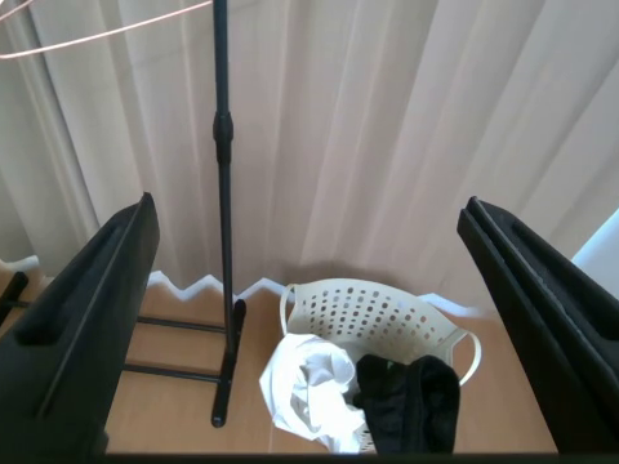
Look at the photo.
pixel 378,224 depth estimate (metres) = 1.21
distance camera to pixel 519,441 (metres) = 1.28
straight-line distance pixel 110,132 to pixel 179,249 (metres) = 0.43
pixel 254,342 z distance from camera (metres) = 1.37
